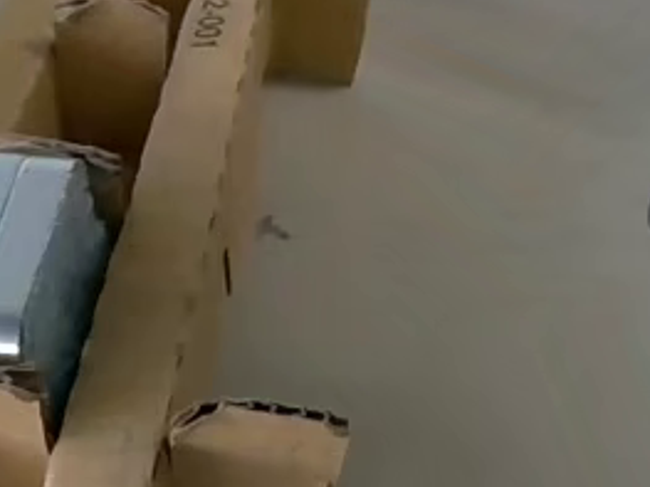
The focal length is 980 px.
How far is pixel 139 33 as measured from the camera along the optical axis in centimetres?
20.1

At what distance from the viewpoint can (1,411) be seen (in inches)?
5.53

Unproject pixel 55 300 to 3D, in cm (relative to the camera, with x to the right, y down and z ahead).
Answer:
(-4.2, 0.9, 15.0)

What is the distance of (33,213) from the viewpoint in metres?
0.151

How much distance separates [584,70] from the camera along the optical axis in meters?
0.271

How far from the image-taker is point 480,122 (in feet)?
0.829

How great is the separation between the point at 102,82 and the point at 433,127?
87 mm

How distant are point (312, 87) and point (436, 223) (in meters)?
0.055

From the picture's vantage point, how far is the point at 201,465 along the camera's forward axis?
14.9cm

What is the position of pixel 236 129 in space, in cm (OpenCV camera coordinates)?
(-1.8, -2.3, 19.4)

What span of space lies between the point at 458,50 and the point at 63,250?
152mm

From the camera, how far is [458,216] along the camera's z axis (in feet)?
0.752

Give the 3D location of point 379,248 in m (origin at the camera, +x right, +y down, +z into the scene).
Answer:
(0.012, 0.001, 0.220)

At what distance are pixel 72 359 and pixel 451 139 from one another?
12.4cm

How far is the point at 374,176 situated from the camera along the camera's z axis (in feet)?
0.775

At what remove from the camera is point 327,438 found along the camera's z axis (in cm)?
14.3

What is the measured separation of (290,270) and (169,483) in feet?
0.236

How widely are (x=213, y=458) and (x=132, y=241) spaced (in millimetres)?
41
